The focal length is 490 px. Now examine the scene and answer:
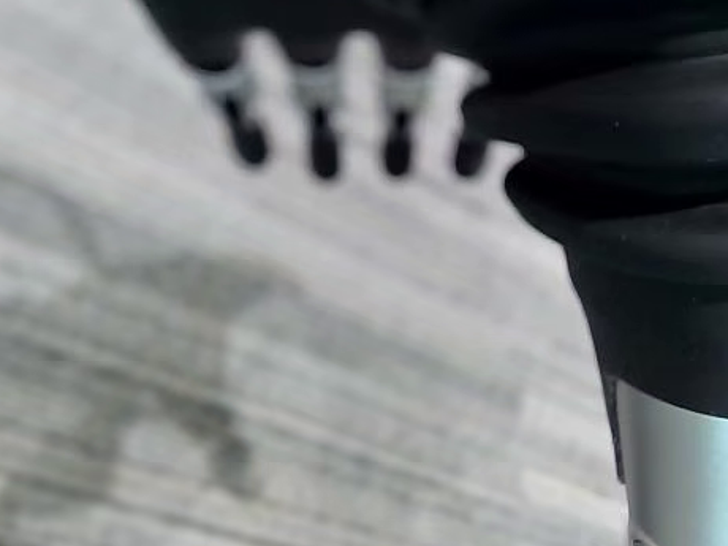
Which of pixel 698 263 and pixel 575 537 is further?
pixel 575 537

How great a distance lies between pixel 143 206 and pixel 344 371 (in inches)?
5.93

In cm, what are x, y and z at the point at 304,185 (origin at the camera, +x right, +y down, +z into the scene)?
(-4.0, -5.9, 33.7)

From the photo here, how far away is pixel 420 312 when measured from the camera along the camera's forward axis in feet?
1.14

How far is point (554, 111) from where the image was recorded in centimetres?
6.6

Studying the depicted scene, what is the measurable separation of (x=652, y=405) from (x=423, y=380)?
250 millimetres

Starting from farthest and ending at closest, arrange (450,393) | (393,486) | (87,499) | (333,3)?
1. (450,393)
2. (393,486)
3. (87,499)
4. (333,3)

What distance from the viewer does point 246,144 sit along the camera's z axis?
161 millimetres

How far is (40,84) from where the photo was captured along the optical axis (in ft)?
0.92

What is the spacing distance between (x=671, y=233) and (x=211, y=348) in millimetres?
250

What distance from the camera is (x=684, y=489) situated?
0.09 m

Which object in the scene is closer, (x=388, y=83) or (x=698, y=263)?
(x=698, y=263)

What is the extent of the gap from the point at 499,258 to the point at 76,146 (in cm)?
29.9

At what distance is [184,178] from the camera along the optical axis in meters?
0.30

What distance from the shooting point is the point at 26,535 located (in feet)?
0.72

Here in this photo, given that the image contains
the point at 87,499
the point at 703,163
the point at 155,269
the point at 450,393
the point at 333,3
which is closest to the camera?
the point at 703,163

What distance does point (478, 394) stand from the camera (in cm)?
35.1

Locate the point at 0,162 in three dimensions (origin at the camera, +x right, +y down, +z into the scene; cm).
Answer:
(-18.3, -5.6, 26.0)

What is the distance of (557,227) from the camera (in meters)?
0.08

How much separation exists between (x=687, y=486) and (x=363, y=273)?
256mm

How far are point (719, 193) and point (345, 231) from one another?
0.932 feet

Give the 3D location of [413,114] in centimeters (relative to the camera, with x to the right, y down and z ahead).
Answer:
(1.9, -5.9, 18.1)

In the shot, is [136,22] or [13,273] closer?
[13,273]
